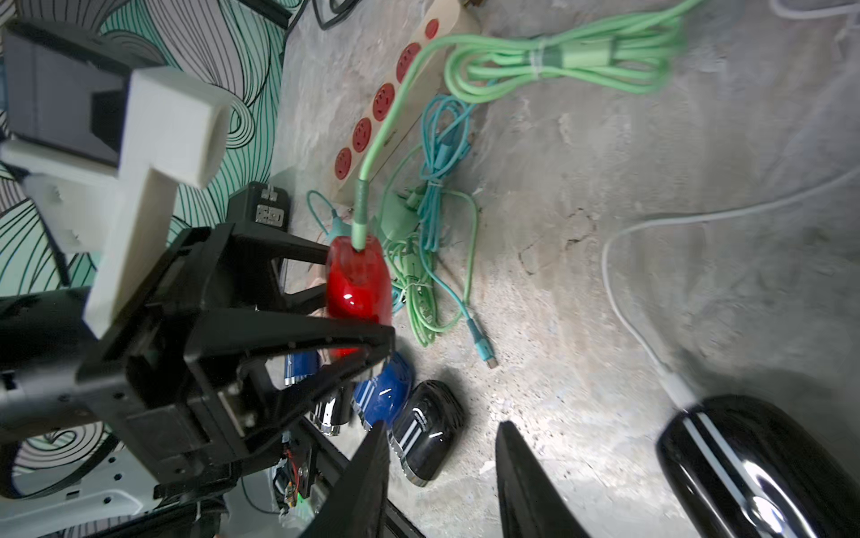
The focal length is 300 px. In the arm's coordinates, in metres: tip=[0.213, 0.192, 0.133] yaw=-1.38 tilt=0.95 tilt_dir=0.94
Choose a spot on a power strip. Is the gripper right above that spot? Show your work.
Power strip: pixel (449, 19)
Where the gripper would land: (582, 382)
Error right in the image ≈ -0.080 m
Error up in the image ≈ 0.277 m
Image right, in the arm's axes = (cos(yaw), sin(yaw)) = (cos(-1.38), sin(-1.38)) = (0.190, -0.982)
Image up, in the arm's axes = (-sin(yaw), cos(yaw)) = (0.982, 0.190)
Move = error right * image right + error up * image up = -0.080 * (0.190, -0.982) + 0.277 * (0.982, 0.190) = (0.257, 0.131) m
New position = tip + move = (0.213, 0.192) + (0.257, 0.131) = (0.470, 0.323) m
Distance to move = sqrt(0.257^2 + 0.131^2) = 0.288 m
Lined up (within 0.02 m)? 0.288 >= 0.02, so no
